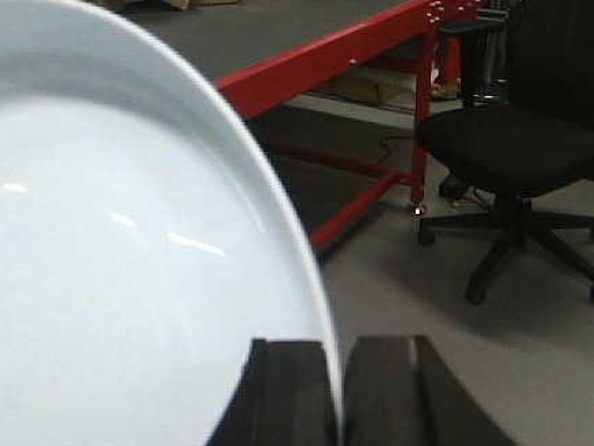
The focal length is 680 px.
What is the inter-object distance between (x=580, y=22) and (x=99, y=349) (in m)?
2.019

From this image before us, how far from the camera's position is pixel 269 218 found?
0.490 feet

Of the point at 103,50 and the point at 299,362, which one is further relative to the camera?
the point at 103,50

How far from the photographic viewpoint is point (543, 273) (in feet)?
6.639

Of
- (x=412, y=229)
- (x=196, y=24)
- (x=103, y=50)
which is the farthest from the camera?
(x=412, y=229)

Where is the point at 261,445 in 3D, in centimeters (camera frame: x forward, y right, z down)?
(8.8, -0.4, 2.8)

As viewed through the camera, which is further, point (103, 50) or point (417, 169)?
point (417, 169)

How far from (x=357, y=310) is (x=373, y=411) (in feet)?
6.033

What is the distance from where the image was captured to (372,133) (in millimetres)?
3006

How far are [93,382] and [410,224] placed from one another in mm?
2210

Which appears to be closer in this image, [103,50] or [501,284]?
[103,50]

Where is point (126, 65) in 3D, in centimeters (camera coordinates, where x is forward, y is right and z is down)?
(15.9, -3.9, -3.6)

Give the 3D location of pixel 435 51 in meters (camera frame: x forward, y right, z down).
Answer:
(2.218, 0.459, -0.569)

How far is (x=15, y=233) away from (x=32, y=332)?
26 millimetres

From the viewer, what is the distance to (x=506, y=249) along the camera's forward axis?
6.464 ft

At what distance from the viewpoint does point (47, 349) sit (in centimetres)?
16.9

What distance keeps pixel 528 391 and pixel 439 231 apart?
2.506ft

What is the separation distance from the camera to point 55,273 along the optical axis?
0.171m

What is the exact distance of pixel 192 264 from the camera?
0.523ft

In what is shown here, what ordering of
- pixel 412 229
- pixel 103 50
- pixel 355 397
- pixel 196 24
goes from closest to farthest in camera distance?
pixel 355 397, pixel 103 50, pixel 196 24, pixel 412 229

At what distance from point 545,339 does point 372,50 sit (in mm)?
890

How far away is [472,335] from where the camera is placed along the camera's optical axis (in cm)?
179.2

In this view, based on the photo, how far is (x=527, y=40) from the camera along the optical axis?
2004 mm
